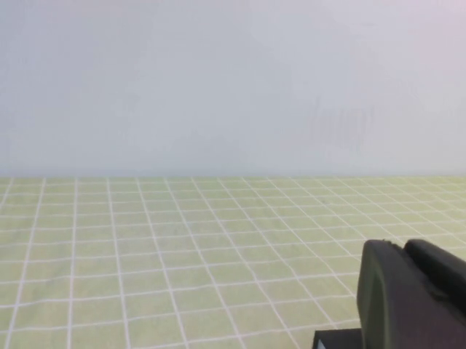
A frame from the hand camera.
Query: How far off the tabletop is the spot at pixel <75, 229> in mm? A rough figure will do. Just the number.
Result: 0
